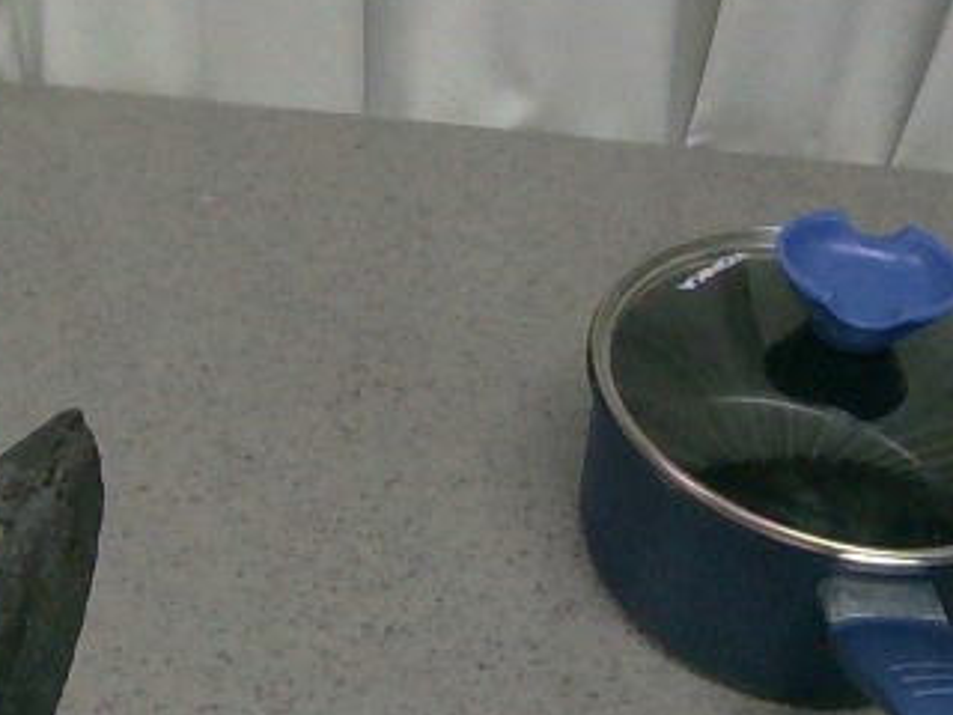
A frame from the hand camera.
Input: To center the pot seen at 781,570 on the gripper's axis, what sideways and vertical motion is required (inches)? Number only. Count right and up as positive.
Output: [3.3, -7.9]
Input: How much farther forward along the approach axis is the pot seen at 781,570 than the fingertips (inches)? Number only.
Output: 7.2
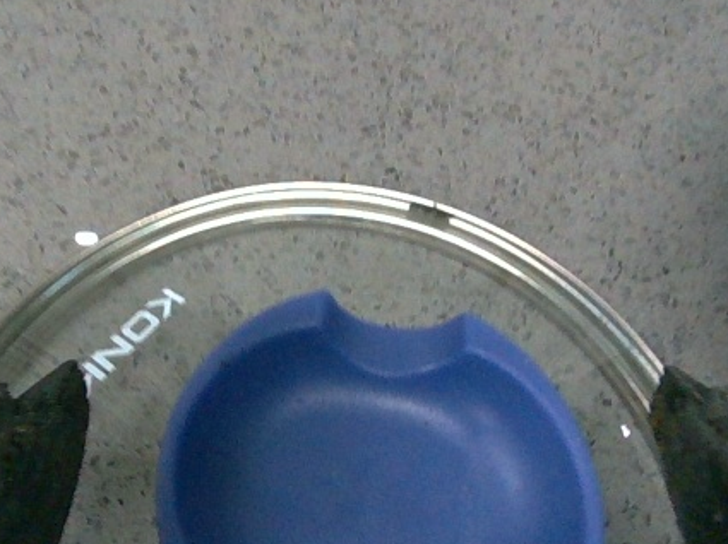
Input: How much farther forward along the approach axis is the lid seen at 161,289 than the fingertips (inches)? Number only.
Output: 2.2
